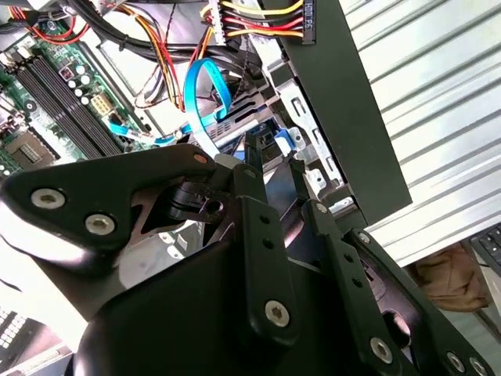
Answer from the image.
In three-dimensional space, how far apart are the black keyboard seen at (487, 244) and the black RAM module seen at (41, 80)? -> Roughly 70.1 centimetres
